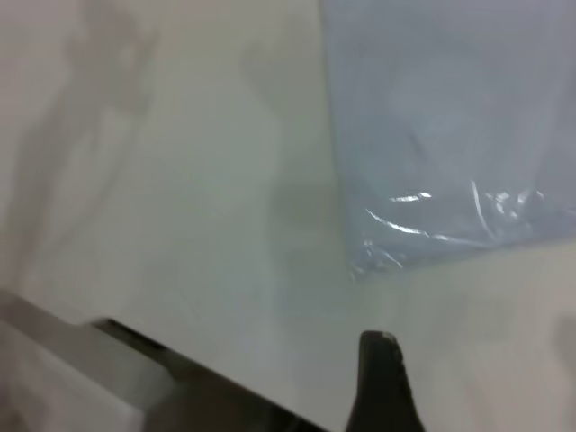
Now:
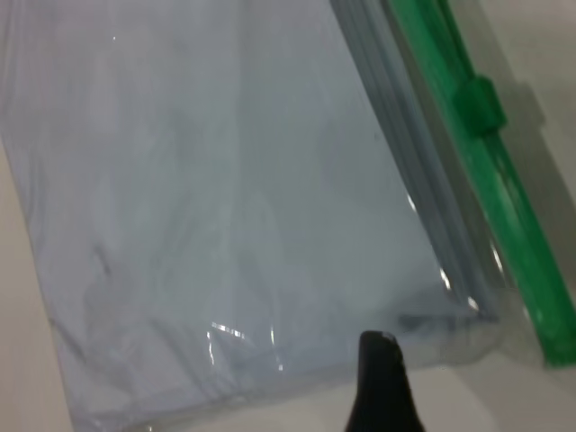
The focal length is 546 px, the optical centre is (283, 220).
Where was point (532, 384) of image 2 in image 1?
out of view
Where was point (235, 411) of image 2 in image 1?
[499, 258]
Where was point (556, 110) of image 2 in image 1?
out of view
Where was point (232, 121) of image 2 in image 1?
[553, 78]
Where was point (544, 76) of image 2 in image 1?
out of view
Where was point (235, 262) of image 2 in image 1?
[527, 164]
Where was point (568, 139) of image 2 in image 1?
out of view
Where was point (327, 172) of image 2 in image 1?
out of view
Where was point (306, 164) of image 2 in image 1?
out of view
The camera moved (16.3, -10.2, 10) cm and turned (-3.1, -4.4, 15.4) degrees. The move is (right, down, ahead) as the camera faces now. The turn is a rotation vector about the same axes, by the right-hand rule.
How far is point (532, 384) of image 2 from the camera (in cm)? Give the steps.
In image 1: out of view, so can't triangulate
Estimated depth ~ 13.6 cm
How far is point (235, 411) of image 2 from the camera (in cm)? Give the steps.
In image 1: (499, 258)
Lens distortion: small
Corrected for the turn = (499, 258) rotated by (3.1, 4.4, -15.4) degrees = (547, 163)
Shift in x = 547 - 235 = 312 px
Pixels from centre = 547 - 283 = 264 px
Depth = (focal length * move right - pixels from centre * move ahead) / shift = (546 * 16.3 - 264 * 10) / 312 = (8899.8 - 2640) / 312 = 6259.8 / 312 = 20.1 cm
